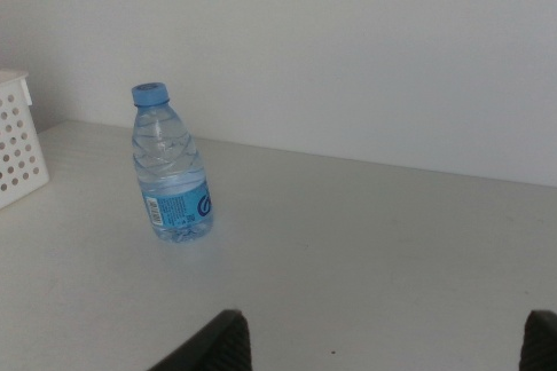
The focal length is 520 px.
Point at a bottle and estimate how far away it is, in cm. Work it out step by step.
Position in the image: (167, 160)
Edge pixels: (148, 84), (187, 240)
Span in the image = sqrt((187 - 148)^2 + (240 - 84)^2) = 161 px
True span: about 16.8 cm
Distance = focal length * true span / span in the image = 520 * 16.8 / 161 = 54.3 cm
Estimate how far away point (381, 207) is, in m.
0.63
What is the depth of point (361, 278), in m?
0.51
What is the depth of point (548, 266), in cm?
51.5
